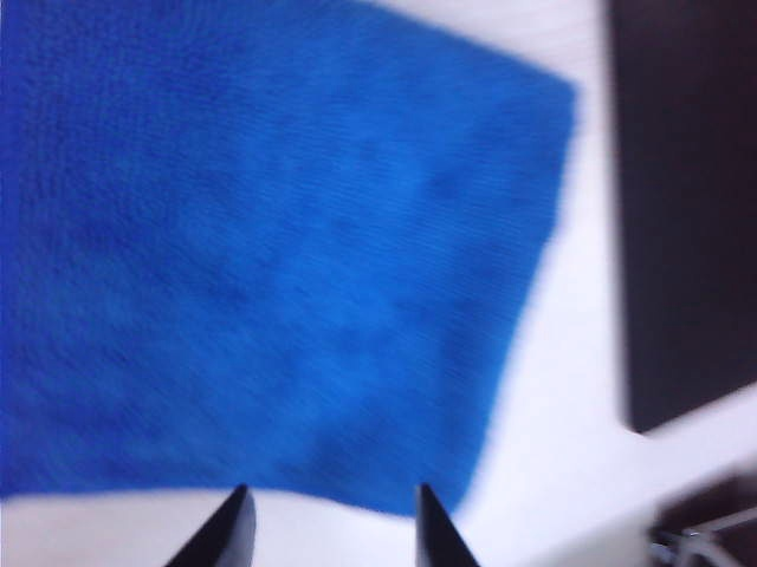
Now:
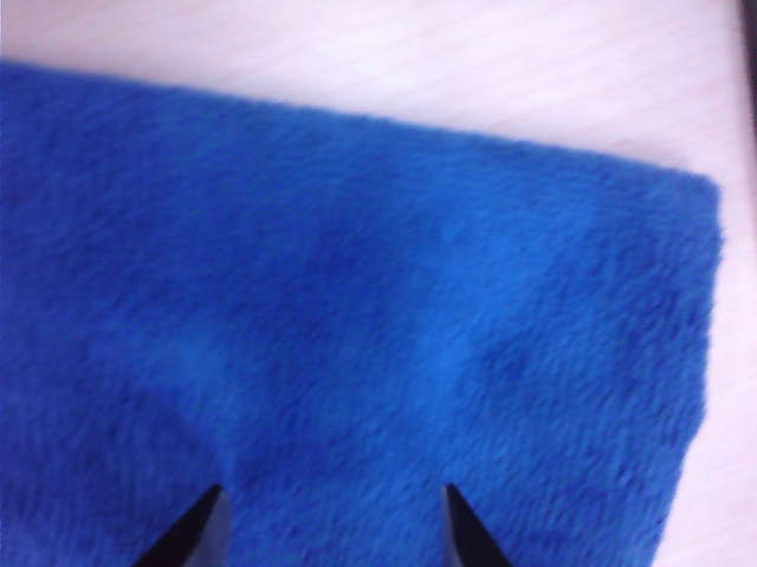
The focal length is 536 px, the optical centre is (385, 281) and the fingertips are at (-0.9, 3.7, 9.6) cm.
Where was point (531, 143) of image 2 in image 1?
[471, 41]
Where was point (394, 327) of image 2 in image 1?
[381, 152]
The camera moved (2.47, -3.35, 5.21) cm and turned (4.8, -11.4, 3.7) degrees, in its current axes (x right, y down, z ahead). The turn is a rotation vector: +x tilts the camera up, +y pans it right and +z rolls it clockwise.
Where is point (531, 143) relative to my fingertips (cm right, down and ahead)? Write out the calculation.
Match in image 1: (471, 41)
Lens distortion: small
Without the rotation = (471, 41) rotated by (-4.8, 11.4, -3.7) degrees = (566, 74)
Parallax in y = 74 - 143 = -69 px
Pixels from centre = 74 - 281 = -207 px
Depth = (focal length · move down - pixels from centre · move ahead) / parallax = (536 · (-3.35) - (-207) · 5.21) / (-69) = (-1795.6 - (-1078.47)) / (-69) = -717.13 / (-69) = 10.4 cm
Right of the camera = (x - centre x) · depth / focal length = (531 - 385) · 10.4 / 536 = 2.8 cm
Down from the camera = (y - centre y) · depth / focal length = (143 - 281) · 10.4 / 536 = -2.7 cm
Offset = (right, down, depth) - fingertips = (2.8, -2.7, 10.4) - (-0.9, 3.7, 9.6) = (3.7, -6.4, 0.8) cm
If I closed now, would that point be between the fingertips? no
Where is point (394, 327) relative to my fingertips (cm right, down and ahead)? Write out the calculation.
Match in image 1: (381, 152)
Lens distortion: small
Without the rotation = (381, 152) rotated by (-4.8, 11.4, -3.7) degrees = (481, 194)
Parallax in y = 194 - 327 = -133 px
Pixels from centre = 194 - 281 = -87 px
Depth = (focal length · move down - pixels from centre · move ahead) / parallax = (536 · (-3.35) - (-87) · 5.21) / (-133) = (-1795.6 - (-453.27)) / (-133) = -1342.33 / (-133) = 10.1 cm
Right of the camera = (x - centre x) · depth / focal length = (394 - 385) · 10.1 / 536 = 0.2 cm
Down from the camera = (y - centre y) · depth / focal length = (327 - 281) · 10.1 / 536 = 0.9 cm
Offset = (right, down, depth) - fingertips = (0.2, 0.9, 10.1) - (-0.9, 3.7, 9.6) = (1.1, -2.8, 0.5) cm
If I closed now, would that point be between the fingertips? no
